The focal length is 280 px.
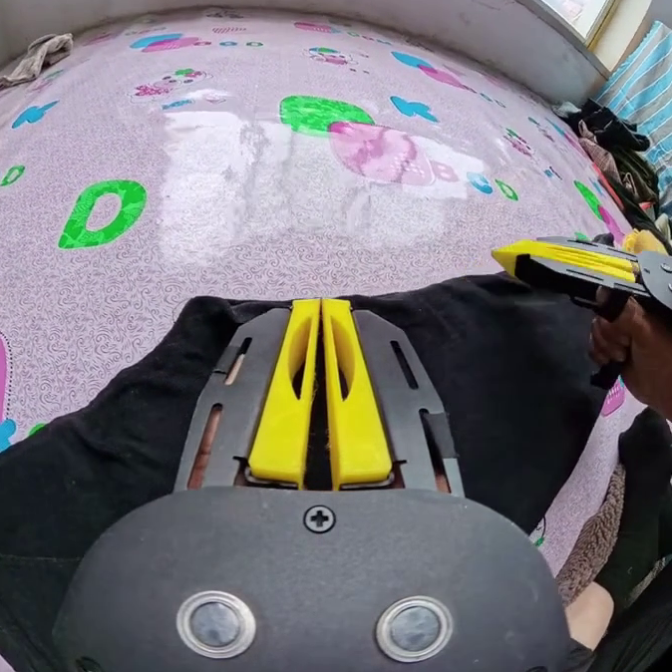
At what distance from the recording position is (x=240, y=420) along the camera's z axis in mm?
73

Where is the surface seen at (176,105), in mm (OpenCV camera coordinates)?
(-207, -303, 252)

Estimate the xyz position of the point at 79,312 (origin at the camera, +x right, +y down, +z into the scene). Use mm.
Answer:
(-191, -12, 154)

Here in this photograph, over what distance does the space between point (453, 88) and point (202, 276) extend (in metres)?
0.755

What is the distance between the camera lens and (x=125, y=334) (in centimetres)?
15.9

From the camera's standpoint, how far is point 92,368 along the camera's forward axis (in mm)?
146

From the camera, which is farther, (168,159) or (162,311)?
(168,159)

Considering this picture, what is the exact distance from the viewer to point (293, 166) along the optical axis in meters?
0.250

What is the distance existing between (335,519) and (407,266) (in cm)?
22.1

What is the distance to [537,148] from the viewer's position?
48.6 centimetres

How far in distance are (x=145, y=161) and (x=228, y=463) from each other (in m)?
0.308

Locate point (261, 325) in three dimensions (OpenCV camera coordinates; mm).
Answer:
(-28, -4, 103)

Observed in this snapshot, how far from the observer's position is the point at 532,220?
33.2 cm

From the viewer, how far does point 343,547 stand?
46 millimetres

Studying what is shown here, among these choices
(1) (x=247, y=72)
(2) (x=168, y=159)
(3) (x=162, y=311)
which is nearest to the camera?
(3) (x=162, y=311)

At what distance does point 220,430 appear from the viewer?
70 mm

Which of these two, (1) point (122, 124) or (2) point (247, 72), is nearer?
(1) point (122, 124)

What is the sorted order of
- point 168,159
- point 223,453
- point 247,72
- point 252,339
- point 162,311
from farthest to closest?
point 247,72, point 168,159, point 162,311, point 252,339, point 223,453

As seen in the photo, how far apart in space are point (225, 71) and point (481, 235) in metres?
0.473

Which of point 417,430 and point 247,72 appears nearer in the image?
point 417,430

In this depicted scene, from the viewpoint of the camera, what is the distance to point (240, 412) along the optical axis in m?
0.075

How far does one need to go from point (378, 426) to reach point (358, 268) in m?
0.168

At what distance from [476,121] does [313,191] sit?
0.471 metres
